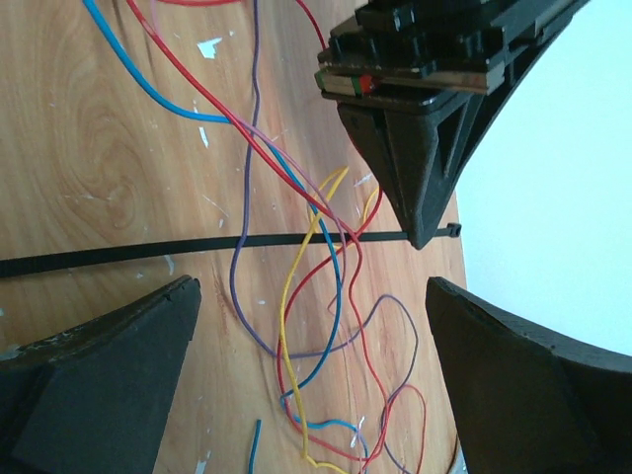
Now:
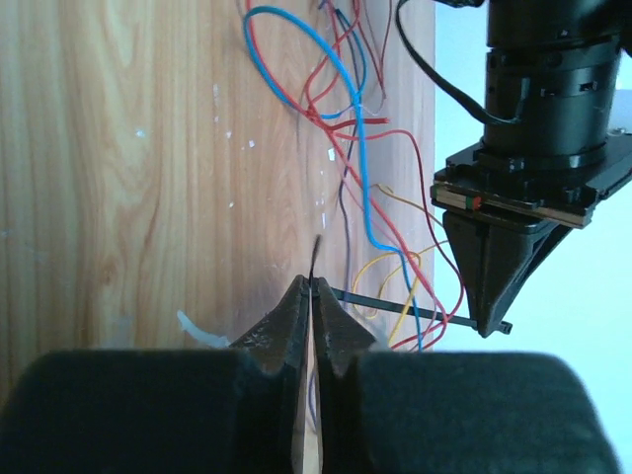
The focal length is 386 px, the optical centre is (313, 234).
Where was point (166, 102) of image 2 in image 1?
out of view
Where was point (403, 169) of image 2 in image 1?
hidden
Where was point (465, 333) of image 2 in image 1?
[501, 266]
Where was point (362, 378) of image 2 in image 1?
on the gripper
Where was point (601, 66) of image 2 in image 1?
out of view
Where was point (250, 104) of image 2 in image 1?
out of view
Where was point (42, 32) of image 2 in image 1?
out of view
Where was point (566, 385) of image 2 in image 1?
on the gripper
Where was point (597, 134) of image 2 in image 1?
out of view
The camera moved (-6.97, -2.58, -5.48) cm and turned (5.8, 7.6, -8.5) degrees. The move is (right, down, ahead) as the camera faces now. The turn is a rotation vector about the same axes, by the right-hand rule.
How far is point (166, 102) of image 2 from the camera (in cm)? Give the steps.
In image 1: out of view, so can't triangulate
Depth ≈ 11.0 cm
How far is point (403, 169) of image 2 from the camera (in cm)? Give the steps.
In image 1: hidden, so can't triangulate
Depth ≈ 41.8 cm
